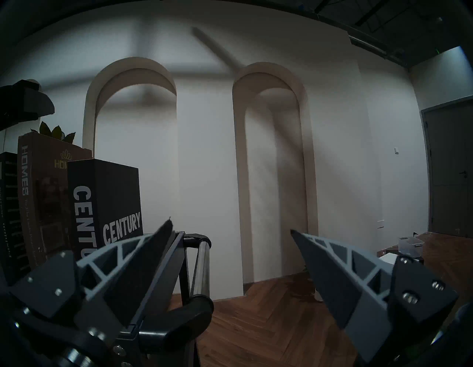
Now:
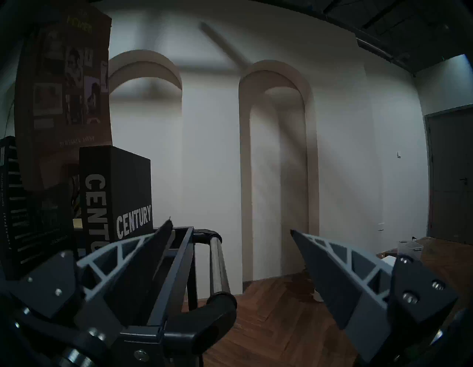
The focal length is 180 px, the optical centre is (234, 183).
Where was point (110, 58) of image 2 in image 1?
[105, 67]
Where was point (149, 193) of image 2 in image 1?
[138, 201]
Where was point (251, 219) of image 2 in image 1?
[249, 221]
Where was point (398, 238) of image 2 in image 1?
[398, 234]
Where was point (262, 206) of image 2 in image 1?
[260, 207]
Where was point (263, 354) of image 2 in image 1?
[264, 355]
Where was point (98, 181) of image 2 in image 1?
[84, 192]
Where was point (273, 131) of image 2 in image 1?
[269, 132]
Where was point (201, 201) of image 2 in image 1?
[198, 205]
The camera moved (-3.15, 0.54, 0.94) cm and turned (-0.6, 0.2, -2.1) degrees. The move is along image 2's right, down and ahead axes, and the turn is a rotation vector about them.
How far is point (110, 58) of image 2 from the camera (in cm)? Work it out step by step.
In image 1: (105, 67)
Lens distortion: too large to triangulate
Depth ≈ 132.9 cm
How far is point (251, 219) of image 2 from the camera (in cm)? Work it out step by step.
In image 1: (249, 221)
Lens distortion: small
Without the rotation = (249, 221) rotated by (0.6, -0.2, 2.1) degrees = (247, 220)
Disparity in x = 247 − 251 = -4 px, too small to triangulate
Depth ≈ 176.8 cm
